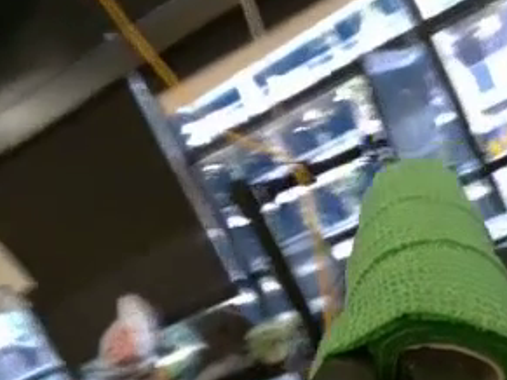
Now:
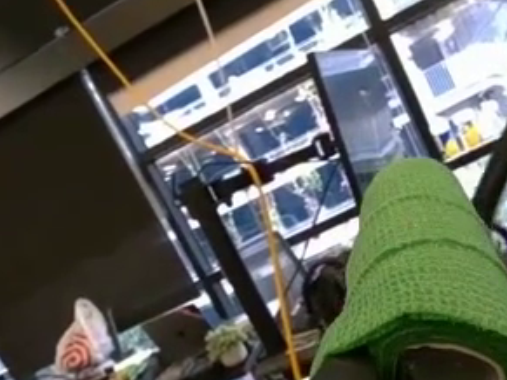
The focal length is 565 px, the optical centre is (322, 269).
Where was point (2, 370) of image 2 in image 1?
[56, 361]
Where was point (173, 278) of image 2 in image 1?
[216, 275]
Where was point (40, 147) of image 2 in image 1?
[89, 147]
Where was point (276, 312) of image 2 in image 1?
[317, 310]
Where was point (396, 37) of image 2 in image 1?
[439, 35]
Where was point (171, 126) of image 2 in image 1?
[213, 126]
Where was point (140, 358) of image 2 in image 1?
[183, 354]
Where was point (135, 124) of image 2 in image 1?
[177, 125]
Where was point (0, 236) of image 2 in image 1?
[51, 233]
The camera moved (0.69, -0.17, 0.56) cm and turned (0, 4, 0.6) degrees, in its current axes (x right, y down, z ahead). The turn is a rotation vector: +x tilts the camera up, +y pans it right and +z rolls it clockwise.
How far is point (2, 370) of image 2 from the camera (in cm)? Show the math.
Same point in image 1: (56, 361)
Lens distortion: small
Without the rotation = (56, 361) rotated by (0, -4, -0.6) degrees = (7, 367)
Parallax in x = 7 - 2 = 5 px, too small to triangulate
Depth ~ 381.6 cm
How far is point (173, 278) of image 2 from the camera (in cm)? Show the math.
Same point in image 1: (216, 275)
Lens distortion: small
Without the rotation = (216, 275) rotated by (0, -4, -0.6) degrees = (175, 276)
Parallax in x = 175 - 173 = 2 px, too small to triangulate
Depth ~ 355.4 cm
